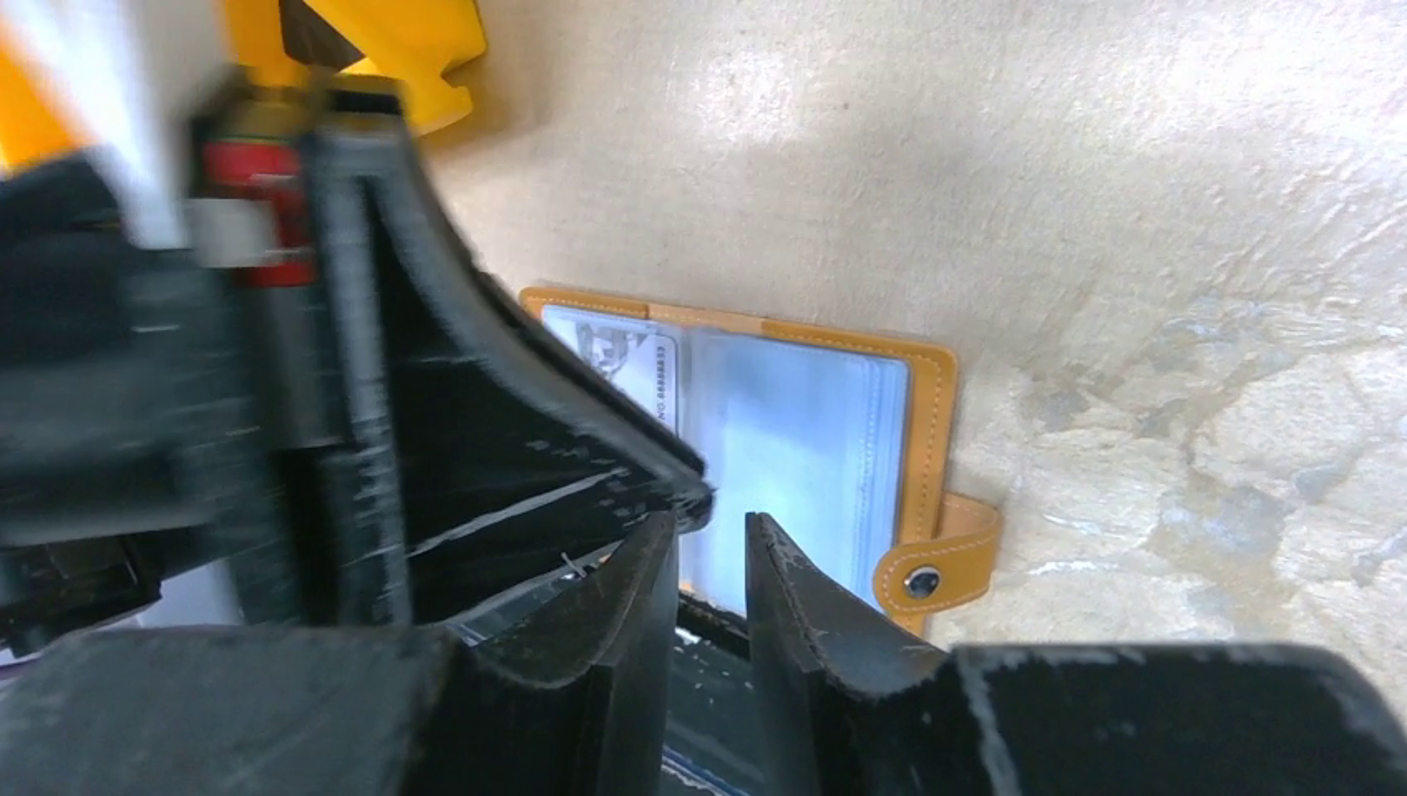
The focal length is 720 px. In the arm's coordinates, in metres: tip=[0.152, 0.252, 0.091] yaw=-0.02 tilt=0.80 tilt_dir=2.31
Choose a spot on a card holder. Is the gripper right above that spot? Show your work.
Card holder: at (808, 405)
Where the gripper would land: (852, 447)
Gap right in the image: about -0.013 m
Gap up in the image: about 0.011 m
Image right, in the arm's axes = (cos(yaw), sin(yaw)) = (cos(-0.02), sin(-0.02)) = (1.000, -0.020)
Image up, in the arm's axes = (-sin(yaw), cos(yaw)) = (0.020, 1.000)
Move = gap right * image right + gap up * image up = -0.013 * (1.000, -0.020) + 0.011 * (0.020, 1.000) = (-0.013, 0.011) m
New position = tip + move = (0.152, 0.252) + (-0.013, 0.011) = (0.139, 0.263) m
Length of the move = sqrt((-0.013)^2 + 0.011^2) = 0.017 m
Lined up (within 0.02 m)? 0.017 < 0.02, so yes
